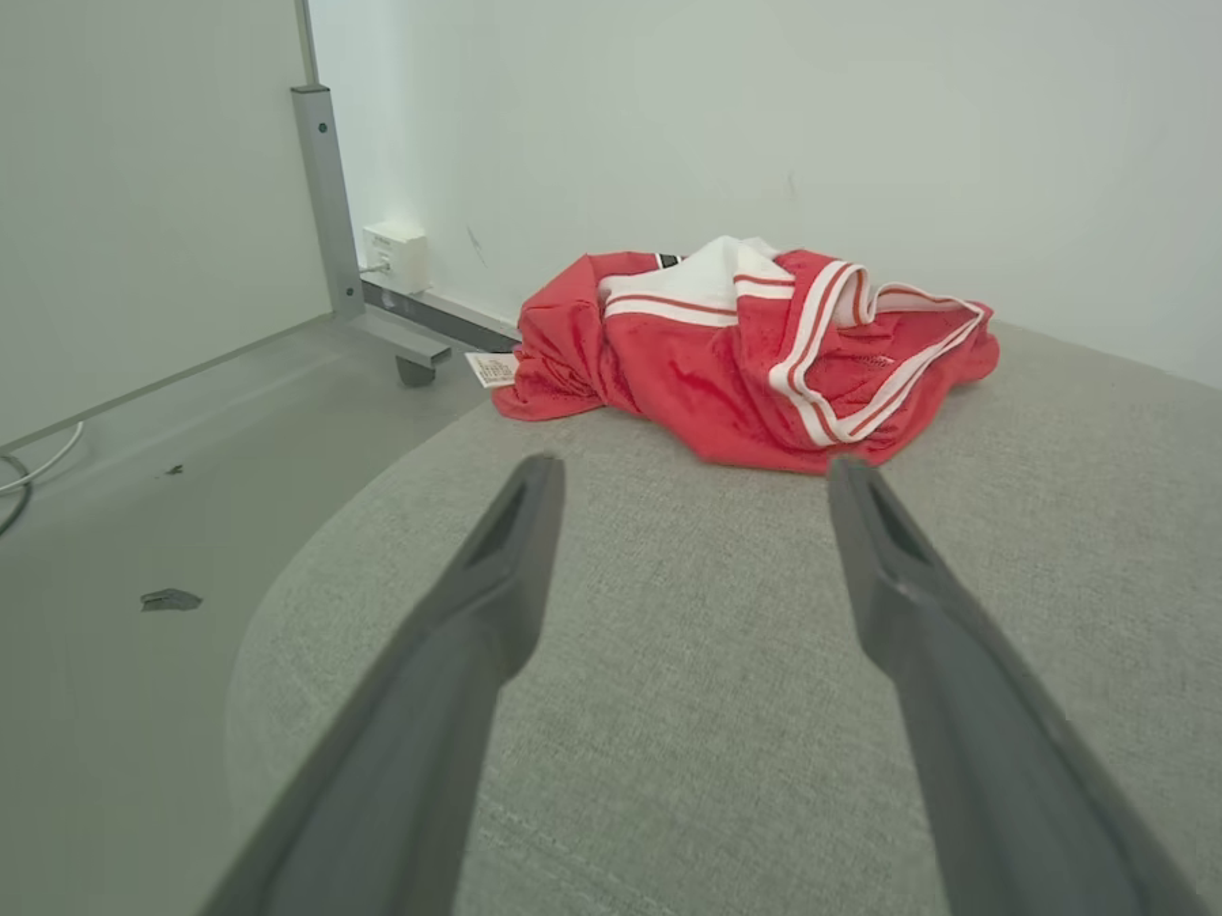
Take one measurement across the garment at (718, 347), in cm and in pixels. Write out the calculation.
Physical size ~ 23.3 cm
Opposite edges: (524, 304), (945, 398)
Size in the image = sqrt((945 - 524)**2 + (398 - 304)**2) = 431 px
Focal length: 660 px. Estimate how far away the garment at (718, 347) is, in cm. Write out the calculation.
Distance from the camera = focal length * physical size / size in the image = 660 * 23.3 / 431 = 35.7 cm
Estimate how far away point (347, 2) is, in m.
0.872
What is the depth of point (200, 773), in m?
0.500
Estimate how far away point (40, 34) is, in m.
0.560
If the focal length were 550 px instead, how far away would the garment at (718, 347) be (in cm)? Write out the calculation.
Distance from the camera = focal length * physical size / size in the image = 550 * 23.3 / 431 = 29.7 cm
